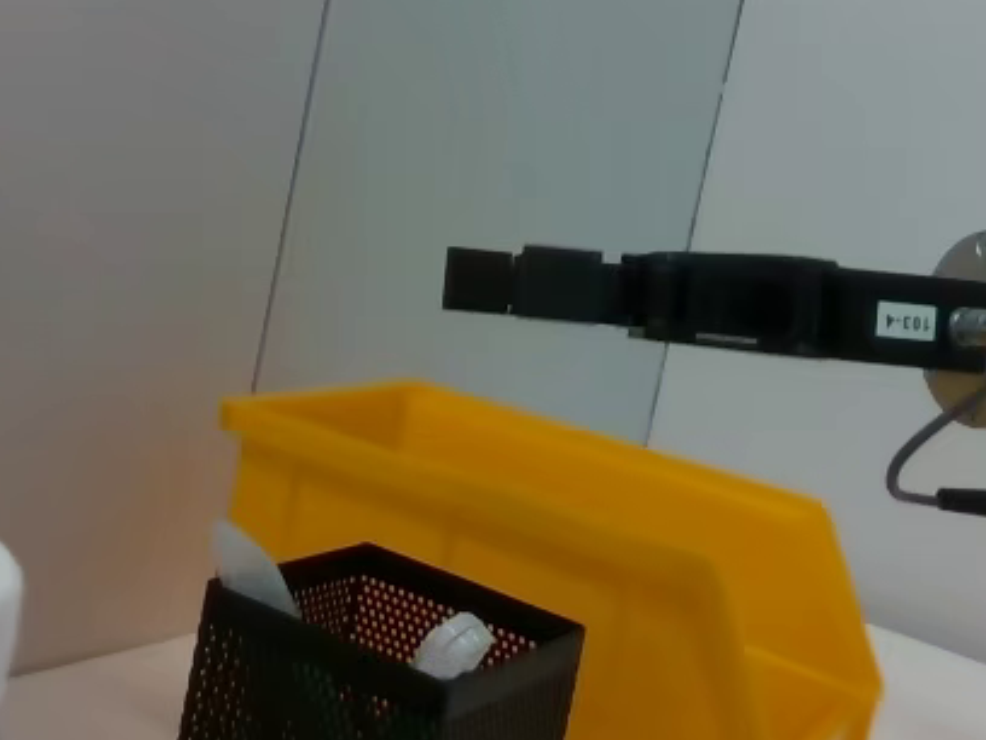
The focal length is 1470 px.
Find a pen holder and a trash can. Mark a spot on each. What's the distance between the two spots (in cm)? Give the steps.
Pen holder: at (375, 700), depth: about 33.0 cm
Trash can: at (629, 540), depth: about 44.3 cm
Gap in the image plane: about 7.4 cm
Depth gap = 44.3 - 33.0 = 11.3 cm
Distance = sqrt(gap in the image plane^2 + depth gap^2) = sqrt(7.4^2 + 11.3^2) = 13.5 cm
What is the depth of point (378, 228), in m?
0.675
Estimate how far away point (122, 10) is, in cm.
52.3
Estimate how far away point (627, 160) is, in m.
0.863
